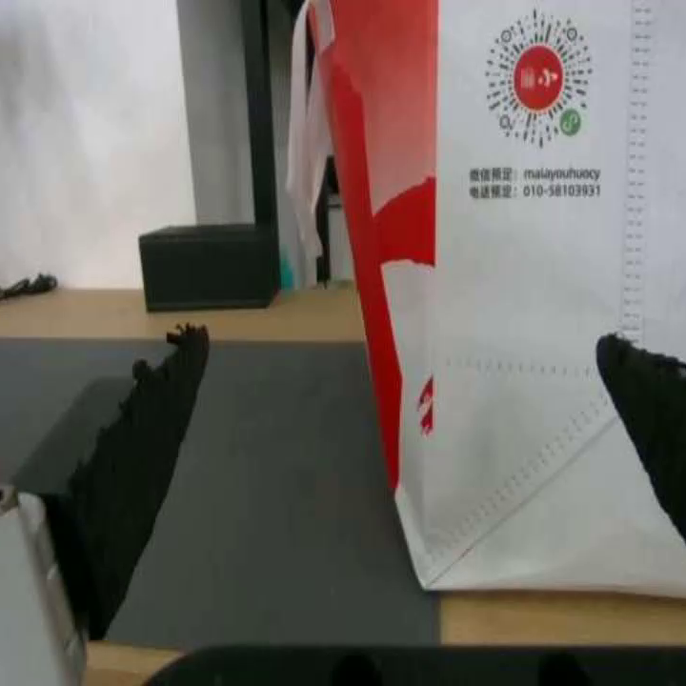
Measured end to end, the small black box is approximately 213 millimetres.
